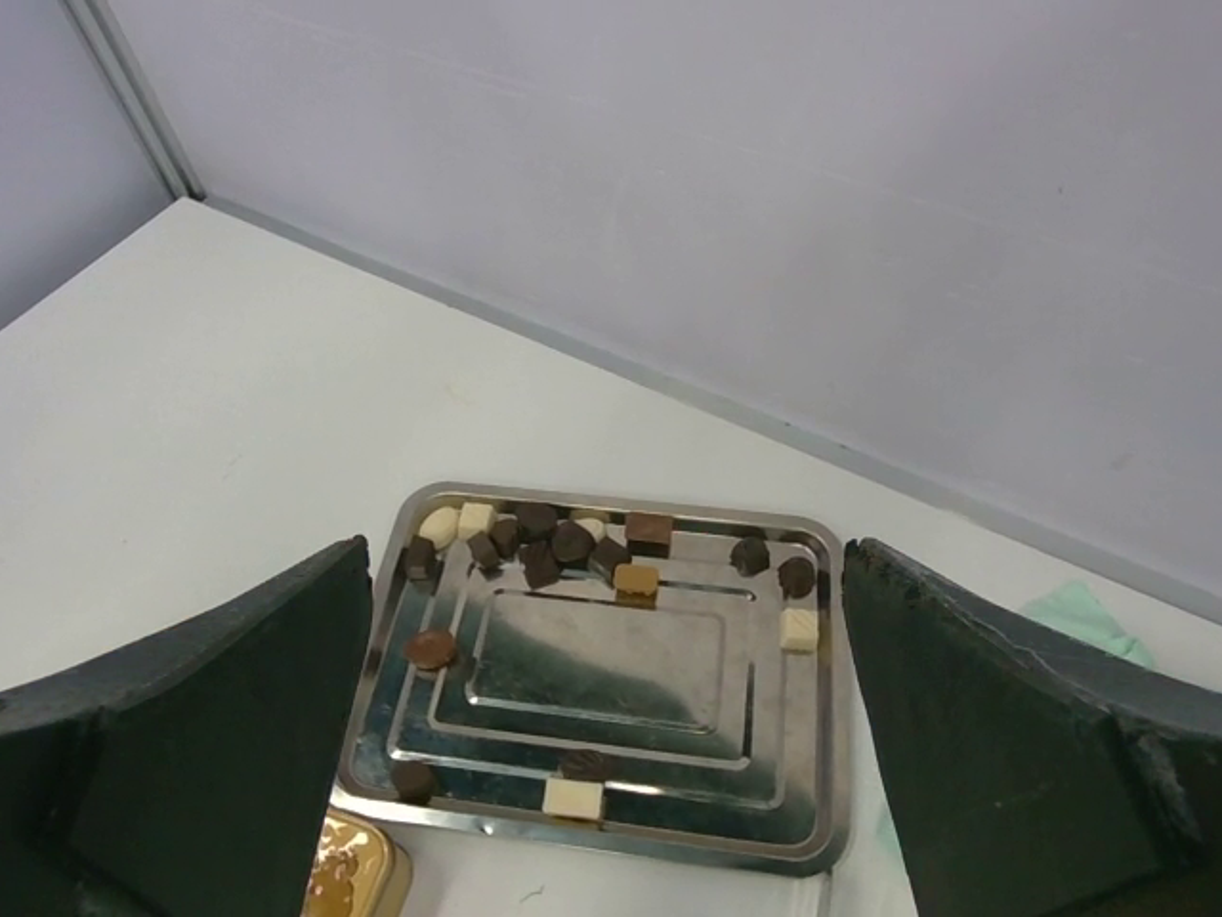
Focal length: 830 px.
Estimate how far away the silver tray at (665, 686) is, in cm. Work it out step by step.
Real span ~ 25.0 cm
Opposite edges: (586, 844), (626, 501)
Span in the image = sqrt((626 - 586)**2 + (844 - 501)**2) = 345 px
Distance from the camera = focal length * real span / span in the image = 830 * 25.0 / 345 = 60.1 cm
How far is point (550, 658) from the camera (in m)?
0.592
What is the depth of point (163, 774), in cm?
8.1
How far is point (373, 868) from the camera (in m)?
0.461
